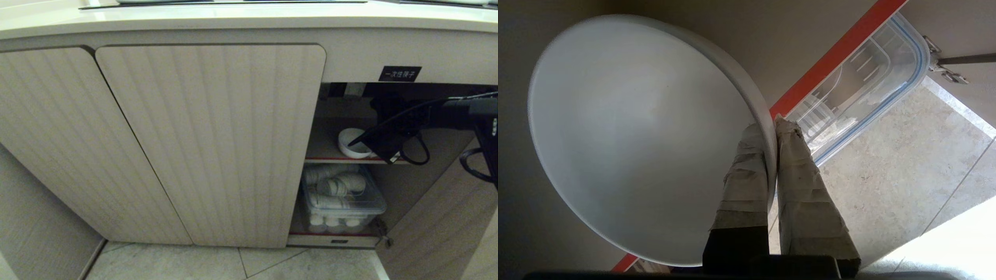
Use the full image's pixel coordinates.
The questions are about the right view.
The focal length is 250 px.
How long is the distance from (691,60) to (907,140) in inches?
23.69

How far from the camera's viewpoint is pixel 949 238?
23.41 inches

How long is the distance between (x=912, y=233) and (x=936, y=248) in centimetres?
6.6

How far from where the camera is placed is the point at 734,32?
141 millimetres

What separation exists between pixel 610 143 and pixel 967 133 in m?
0.68

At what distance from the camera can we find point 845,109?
328mm

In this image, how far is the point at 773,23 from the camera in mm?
136

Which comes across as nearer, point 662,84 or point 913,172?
point 662,84

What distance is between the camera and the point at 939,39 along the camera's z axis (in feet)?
1.06

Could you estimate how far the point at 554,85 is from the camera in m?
0.12

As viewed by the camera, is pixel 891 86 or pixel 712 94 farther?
pixel 891 86

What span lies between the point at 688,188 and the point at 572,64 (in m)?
0.10

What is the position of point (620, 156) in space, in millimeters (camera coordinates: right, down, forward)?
(-77, 10, 155)

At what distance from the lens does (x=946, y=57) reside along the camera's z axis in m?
0.35

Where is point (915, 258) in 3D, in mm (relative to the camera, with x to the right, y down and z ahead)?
(432, 306, 634)

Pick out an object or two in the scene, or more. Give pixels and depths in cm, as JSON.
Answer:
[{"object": "dish", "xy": [634, 132], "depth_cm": 15.7}]

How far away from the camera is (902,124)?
22.67 inches

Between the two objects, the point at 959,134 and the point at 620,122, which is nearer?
the point at 620,122
